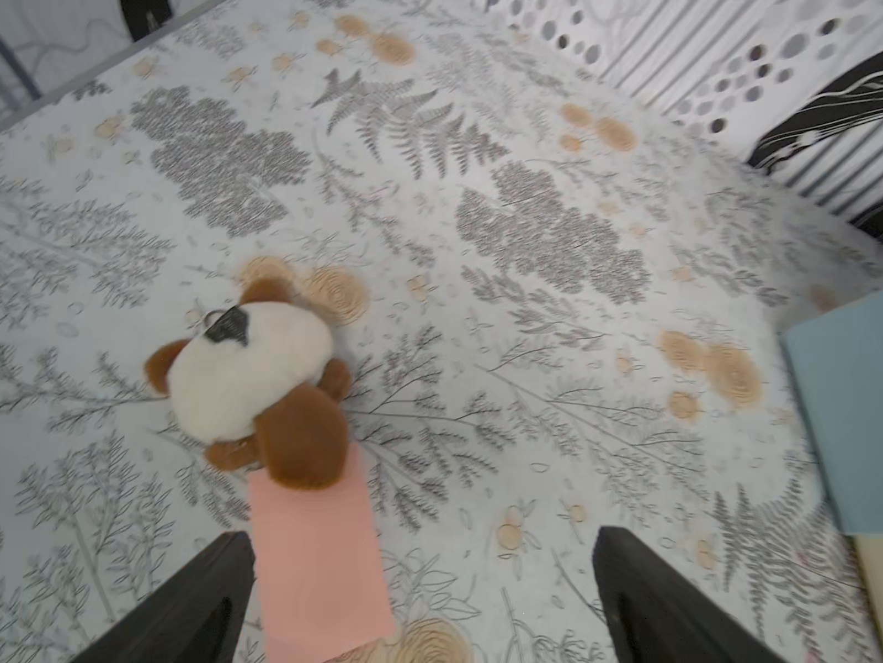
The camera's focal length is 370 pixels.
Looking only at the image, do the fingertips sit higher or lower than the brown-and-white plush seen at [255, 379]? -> Lower
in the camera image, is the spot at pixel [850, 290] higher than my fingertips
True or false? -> True
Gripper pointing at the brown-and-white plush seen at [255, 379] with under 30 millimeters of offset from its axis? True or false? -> False
